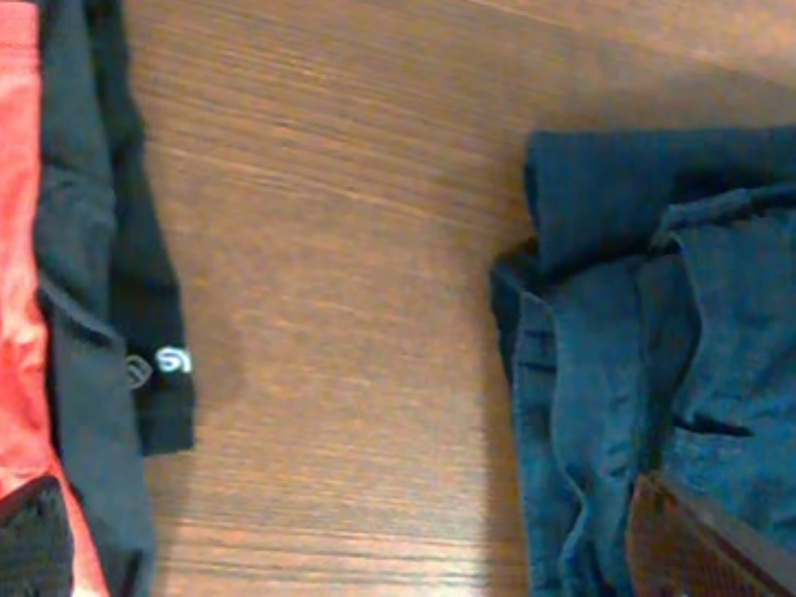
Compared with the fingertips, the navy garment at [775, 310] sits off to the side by 16.2 cm to the right.
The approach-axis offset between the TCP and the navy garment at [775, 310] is 16.6 cm.
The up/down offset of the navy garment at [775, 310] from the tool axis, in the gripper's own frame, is 6.5 cm down.
